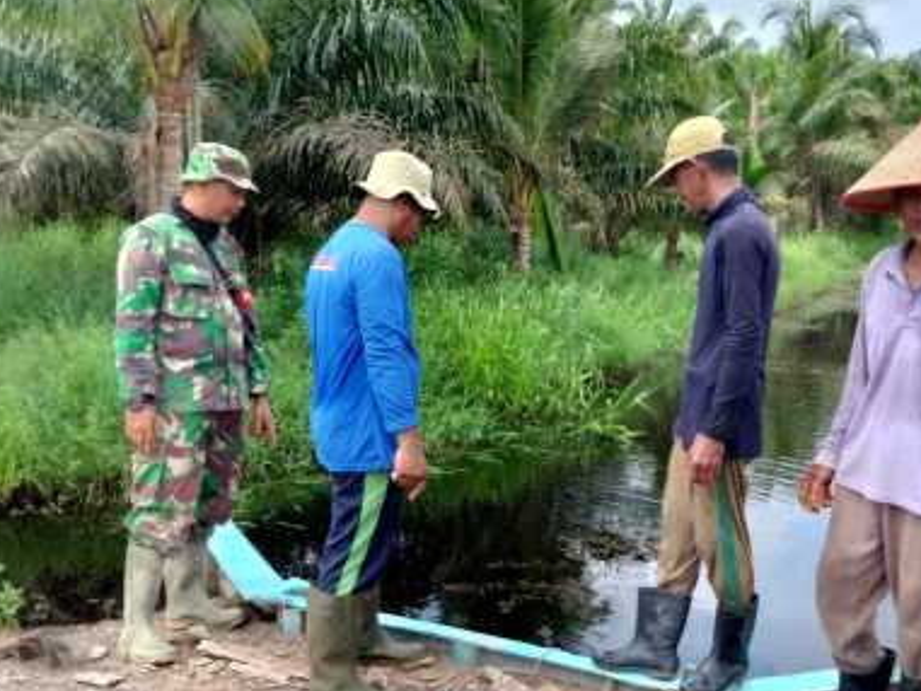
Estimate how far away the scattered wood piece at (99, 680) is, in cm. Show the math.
Edge pixels: (73, 678), (124, 681)
True span ≈ 19.0 cm
Span in the image = √((124 - 73)² + (681 - 678)²) = 51 px
Focal length ≈ 1110 px
Distance from the camera = focal length · true span / span in the image = 1110 · 19.0 / 51 = 413.5 cm
